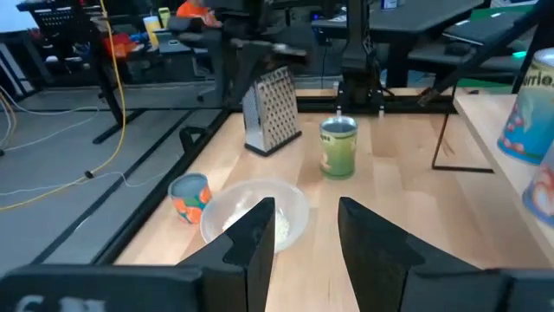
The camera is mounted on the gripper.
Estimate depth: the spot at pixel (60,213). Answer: 1871 mm, roughly.
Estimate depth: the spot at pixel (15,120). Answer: 3375 mm, roughly.
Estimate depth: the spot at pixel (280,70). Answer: 571 mm, roughly.
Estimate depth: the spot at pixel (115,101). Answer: 2833 mm, roughly.
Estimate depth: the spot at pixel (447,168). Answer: 517 mm, roughly.
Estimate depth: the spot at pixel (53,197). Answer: 2028 mm, roughly.
